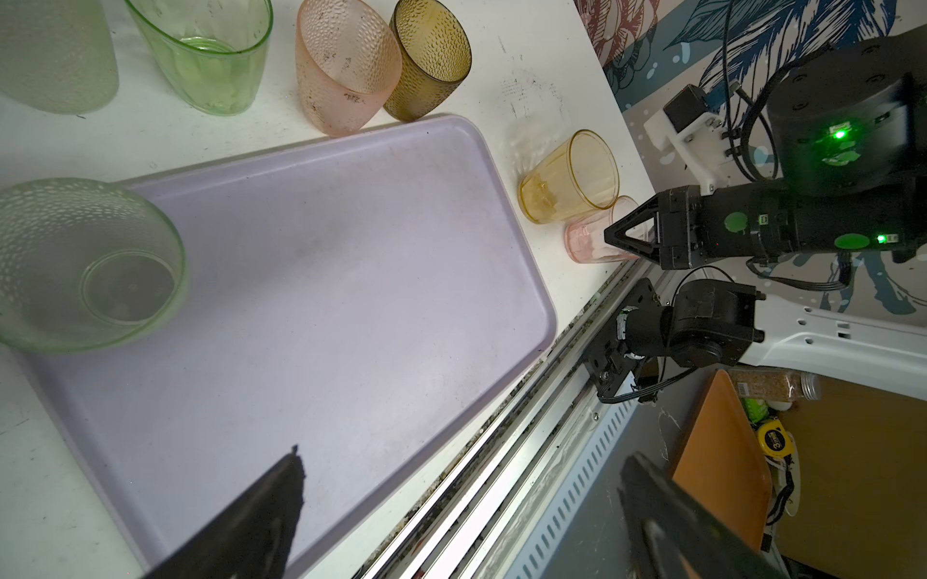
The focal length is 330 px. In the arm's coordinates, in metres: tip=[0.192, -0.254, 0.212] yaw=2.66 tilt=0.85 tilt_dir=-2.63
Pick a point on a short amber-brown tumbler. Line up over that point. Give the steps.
Short amber-brown tumbler: at (426, 27)
Where the gripper would land: (326, 400)
Error right in the picture ≈ 0.049 m
Error up in the picture ≈ 0.304 m
Picture right, in the arm's axes = (cos(yaw), sin(yaw)) = (cos(2.66), sin(2.66)) = (-0.886, 0.463)
Picture up, in the arm's axes = (-sin(yaw), cos(yaw)) = (-0.463, -0.886)
Move = error right × picture right + error up × picture up = 0.049 × (-0.886, 0.463) + 0.304 × (-0.463, -0.886) = (-0.184, -0.247) m
Goal = tip + move = (0.192, -0.254) + (-0.184, -0.247) = (0.008, -0.501) m
Distance to move = √((-0.184)² + (-0.247)²) = 0.308 m
Lined up before moving (within 0.02 m)? 0.308 ≥ 0.02, so no
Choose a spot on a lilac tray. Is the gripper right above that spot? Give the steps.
Lilac tray: at (368, 310)
Where the gripper would land: (326, 400)
Error right in the picture ≈ 0.028 m
Error up in the picture ≈ 0.069 m
Picture right, in the arm's axes = (cos(yaw), sin(yaw)) = (cos(2.66), sin(2.66)) = (-0.886, 0.463)
Picture up, in the arm's axes = (-sin(yaw), cos(yaw)) = (-0.463, -0.886)
Move = error right × picture right + error up × picture up = 0.028 × (-0.886, 0.463) + 0.069 × (-0.463, -0.886) = (-0.057, -0.048) m
Goal = tip + move = (0.192, -0.254) + (-0.057, -0.048) = (0.135, -0.302) m
Distance to move = √((-0.057)² + (-0.048)²) = 0.075 m
Lined up (within 0.02 m)? 0.075 ≥ 0.02, so no
